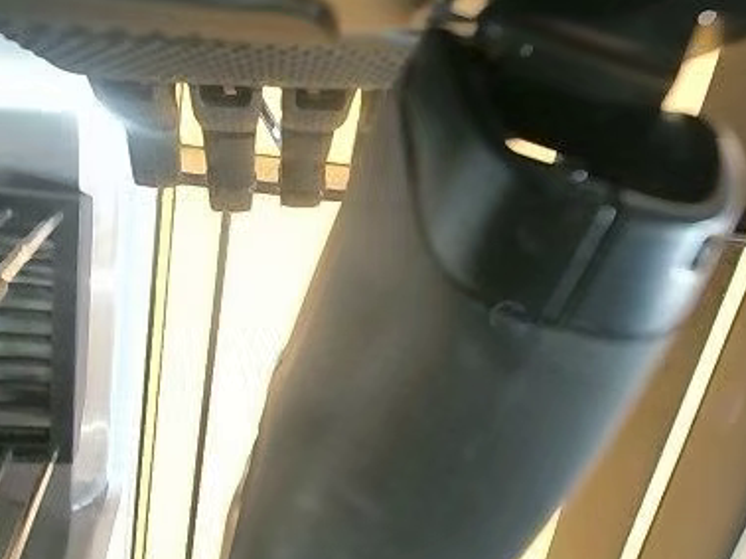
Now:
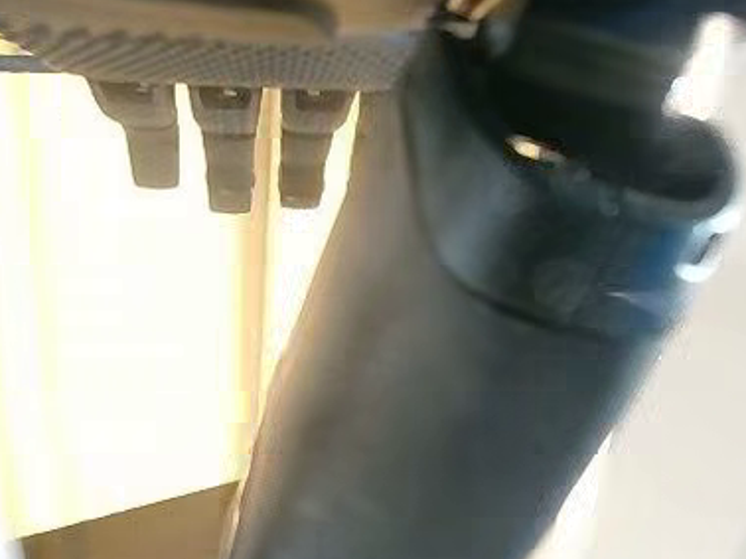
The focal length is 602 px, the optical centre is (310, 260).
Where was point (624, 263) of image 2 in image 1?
on the gripper
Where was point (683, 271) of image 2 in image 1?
on the gripper
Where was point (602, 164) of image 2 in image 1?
on the gripper
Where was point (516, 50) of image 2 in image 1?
on the gripper
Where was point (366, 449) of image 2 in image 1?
on the gripper
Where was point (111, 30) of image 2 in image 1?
on the gripper
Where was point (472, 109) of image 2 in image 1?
on the gripper
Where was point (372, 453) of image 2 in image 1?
on the gripper
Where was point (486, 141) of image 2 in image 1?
on the gripper
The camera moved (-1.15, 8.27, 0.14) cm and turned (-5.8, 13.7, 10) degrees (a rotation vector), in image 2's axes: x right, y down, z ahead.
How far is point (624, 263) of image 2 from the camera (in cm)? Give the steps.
In image 1: it moves with the camera, so can't triangulate
Depth by eye ≈ 5.0 cm
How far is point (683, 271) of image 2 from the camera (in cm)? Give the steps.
In image 1: it moves with the camera, so can't triangulate
Depth by eye ≈ 5.2 cm
